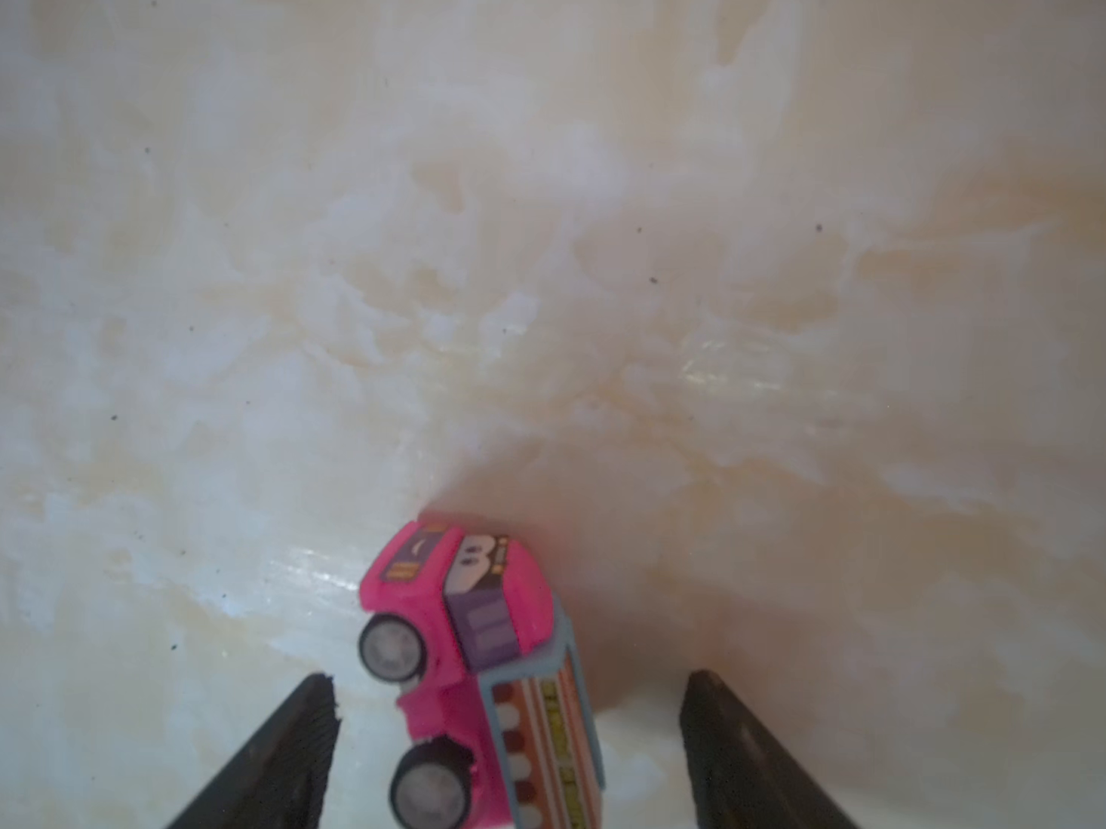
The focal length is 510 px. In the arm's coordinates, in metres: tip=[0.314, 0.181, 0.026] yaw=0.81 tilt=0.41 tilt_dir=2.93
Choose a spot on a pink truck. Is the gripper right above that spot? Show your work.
Pink truck: pixel (468, 637)
Going straight down, the gripper lands at: (502, 699)
Offset right in the picture ≈ -0.003 m
Offset up in the picture ≈ 0.016 m
Picture right, in the arm's axes = (cos(yaw), sin(yaw)) = (cos(0.81), sin(0.81)) = (0.689, 0.724)
Picture up, in the arm's axes = (-sin(yaw), cos(yaw)) = (-0.724, 0.689)
Move = offset right × picture right + offset up × picture up = -0.003 × (0.689, 0.724) + 0.016 × (-0.724, 0.689) = (-0.014, 0.009) m
New position = tip + move = (0.314, 0.181) + (-0.014, 0.009) = (0.300, 0.190) m
Length of the move = √((-0.014)² + 0.009²) = 0.017 m
Lined up (within 0.02 m)? 0.017 < 0.02, so yes
